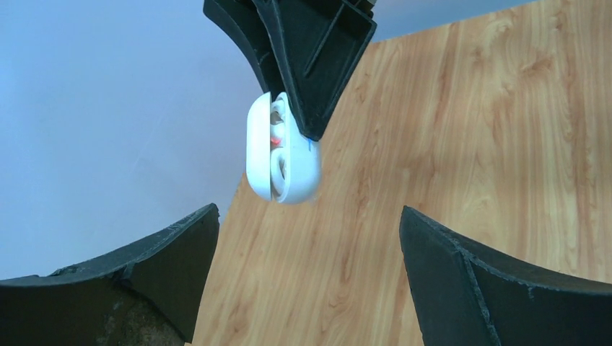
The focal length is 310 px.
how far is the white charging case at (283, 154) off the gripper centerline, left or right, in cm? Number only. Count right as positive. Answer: -1.4
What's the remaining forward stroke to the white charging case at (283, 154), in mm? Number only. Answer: 39
